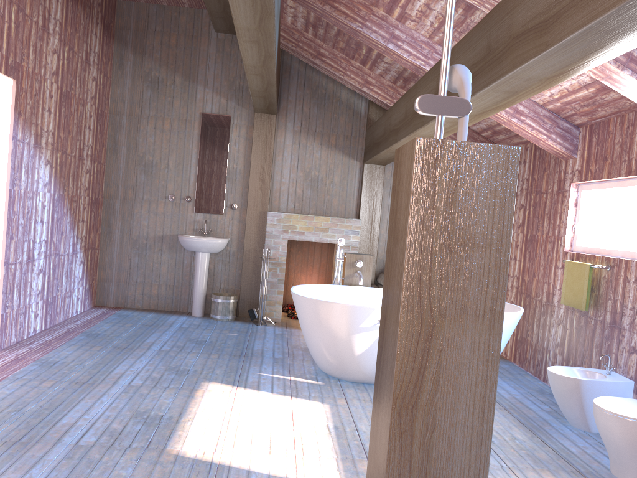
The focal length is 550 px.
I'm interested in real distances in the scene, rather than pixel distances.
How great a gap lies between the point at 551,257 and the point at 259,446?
322 centimetres

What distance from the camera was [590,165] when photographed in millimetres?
4420

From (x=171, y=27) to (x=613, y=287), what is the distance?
547 centimetres

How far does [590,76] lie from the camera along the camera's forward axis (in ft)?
12.4

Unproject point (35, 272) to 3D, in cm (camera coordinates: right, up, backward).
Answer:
(-254, -30, -496)

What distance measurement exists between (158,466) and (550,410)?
2.86 meters

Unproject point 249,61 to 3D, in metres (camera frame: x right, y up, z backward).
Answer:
(-0.55, 1.41, -4.38)

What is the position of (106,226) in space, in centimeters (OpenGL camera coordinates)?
(-254, 15, -660)

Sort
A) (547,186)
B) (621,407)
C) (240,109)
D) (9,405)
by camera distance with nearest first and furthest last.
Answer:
(621,407), (9,405), (547,186), (240,109)

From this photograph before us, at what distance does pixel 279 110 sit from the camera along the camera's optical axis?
669 centimetres

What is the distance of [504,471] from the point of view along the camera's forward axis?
2.95 meters

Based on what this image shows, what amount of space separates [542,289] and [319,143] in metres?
3.11

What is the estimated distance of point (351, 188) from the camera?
679 cm

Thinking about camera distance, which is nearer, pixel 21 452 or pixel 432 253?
pixel 432 253

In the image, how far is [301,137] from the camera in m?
6.72

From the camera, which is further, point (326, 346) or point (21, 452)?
point (326, 346)

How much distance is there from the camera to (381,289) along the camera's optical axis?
17.2 ft

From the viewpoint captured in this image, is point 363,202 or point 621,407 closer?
point 621,407

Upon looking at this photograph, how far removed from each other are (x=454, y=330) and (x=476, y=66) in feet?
6.61

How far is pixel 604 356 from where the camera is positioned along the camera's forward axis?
401cm

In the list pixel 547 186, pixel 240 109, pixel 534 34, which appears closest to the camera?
pixel 534 34

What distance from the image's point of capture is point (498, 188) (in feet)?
4.36

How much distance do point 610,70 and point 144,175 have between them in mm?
5114
